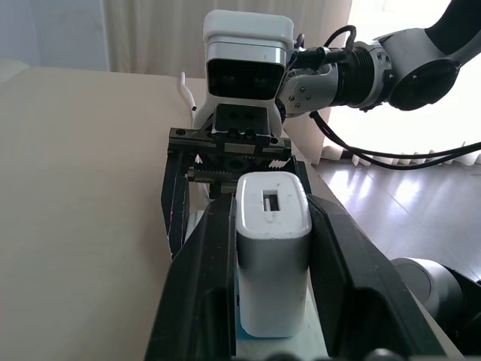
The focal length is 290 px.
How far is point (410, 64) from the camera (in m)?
0.272
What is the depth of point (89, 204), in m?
0.217
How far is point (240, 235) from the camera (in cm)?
8.3
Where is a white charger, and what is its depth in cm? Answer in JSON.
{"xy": [272, 247], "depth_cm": 8.3}
